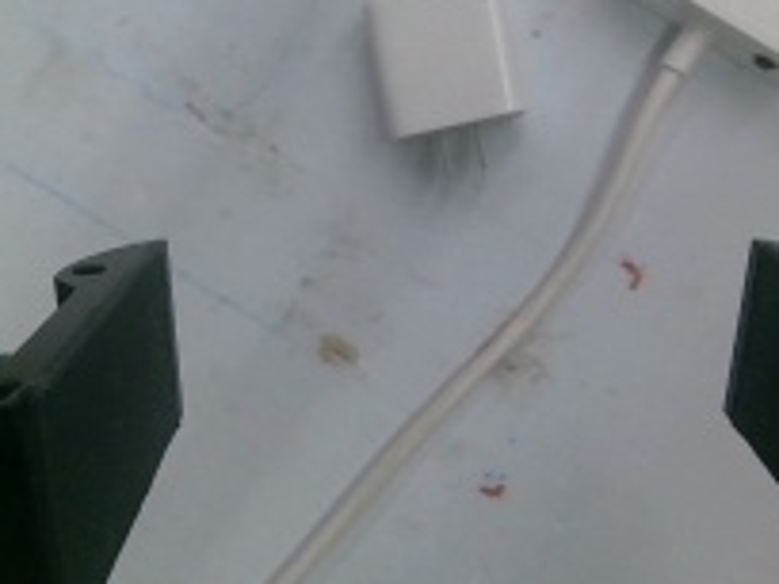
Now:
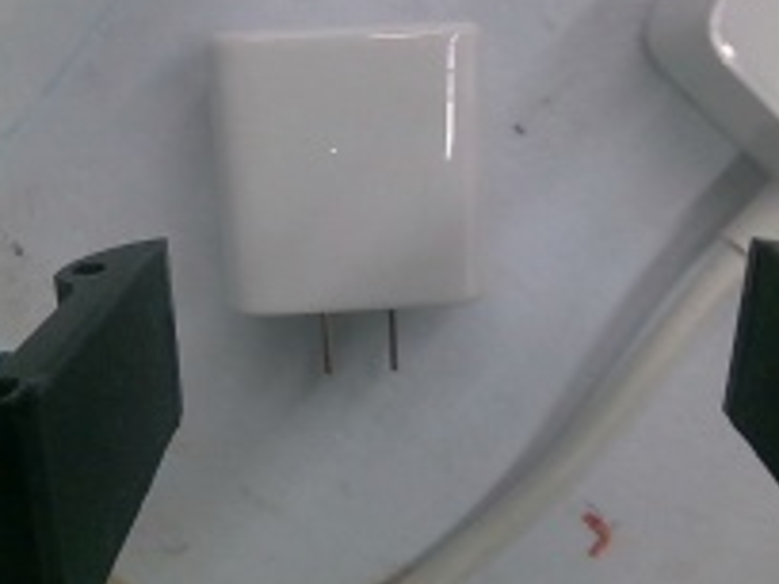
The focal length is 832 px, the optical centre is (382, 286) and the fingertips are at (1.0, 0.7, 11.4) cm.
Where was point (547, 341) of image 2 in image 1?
[575, 152]
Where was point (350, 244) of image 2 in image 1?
[445, 90]
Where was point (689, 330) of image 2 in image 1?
[650, 120]
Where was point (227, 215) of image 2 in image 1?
[382, 88]
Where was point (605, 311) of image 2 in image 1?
[606, 129]
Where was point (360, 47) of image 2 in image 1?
out of view
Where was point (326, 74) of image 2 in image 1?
[423, 8]
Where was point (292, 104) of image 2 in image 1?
[408, 26]
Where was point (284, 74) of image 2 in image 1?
[402, 14]
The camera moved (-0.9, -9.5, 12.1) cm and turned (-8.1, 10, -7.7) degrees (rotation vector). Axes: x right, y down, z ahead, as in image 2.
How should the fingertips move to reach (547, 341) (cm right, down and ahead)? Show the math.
Match in image 1: (575, 152)
Lens distortion: small
With the camera's turn undone = (575, 152) rotated by (8.1, -10, 7.7) degrees = (454, 51)
Parallax in y = 51 - 341 = -290 px
Pixels from centre = 51 - 286 = -235 px
Depth = (focal length × move down - pixels from centre × move ahead) / parallax = (832 × (-9.5) - (-235) × 12.1) / (-290) = (-7904 - (-2843.5)) / (-290) = -5060.5 / (-290) = 17.4 cm
Right of the camera = (x - centre x) × depth / focal length = (547 - 382) × 17.4 / 832 = 3.5 cm
Down from the camera = (y - centre y) × depth / focal length = (341 - 286) × 17.4 / 832 = 1.2 cm
Offset = (right, down, depth) - fingertips = (3.5, 1.2, 17.4) - (1.0, 0.7, 11.4) = (2.5, 0.5, 6.0) cm
Would closing now pinch that exact spot? no
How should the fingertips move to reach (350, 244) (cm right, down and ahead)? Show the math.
Match in image 1: (445, 90)
Lens distortion: small
With the camera's turn undone = (445, 90) rotated by (8.1, -10, 7.7) degrees = (334, -38)
Parallax in y = -38 - 244 = -282 px
Pixels from centre = -38 - 286 = -324 px
Depth = (focal length × move down - pixels from centre × move ahead) / parallax = (832 × (-9.5) - (-324) × 12.1) / (-282) = (-7904 - (-3920.4)) / (-282) = -3983.6 / (-282) = 14.1 cm
Right of the camera = (x - centre x) × depth / focal length = (350 - 382) × 14.1 / 832 = -0.5 cm
Down from the camera = (y - centre y) × depth / focal length = (244 - 286) × 14.1 / 832 = -0.7 cm
Offset = (right, down, depth) - fingertips = (-0.5, -0.7, 14.1) - (1.0, 0.7, 11.4) = (-1.5, -1.4, 2.7) cm
Would closing now pinch that exact spot? no
